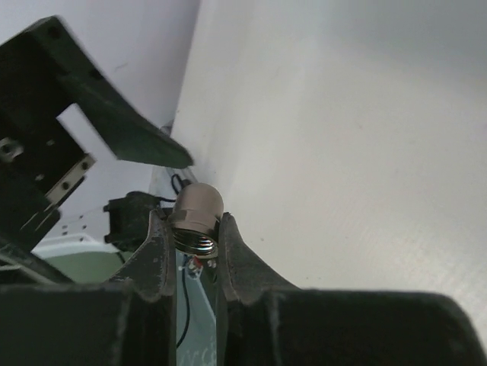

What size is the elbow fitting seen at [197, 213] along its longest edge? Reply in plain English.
At its longest, the elbow fitting seen at [197, 213] measures roughly 3.1 centimeters.

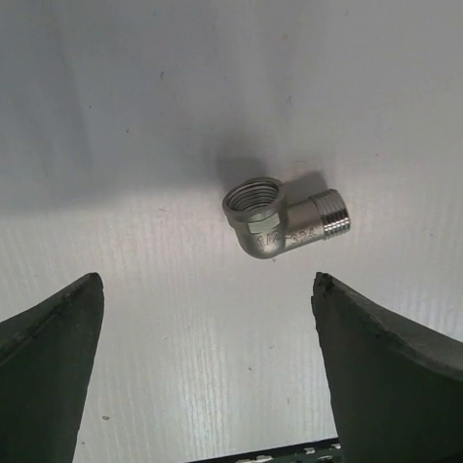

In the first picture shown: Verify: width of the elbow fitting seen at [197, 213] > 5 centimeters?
no

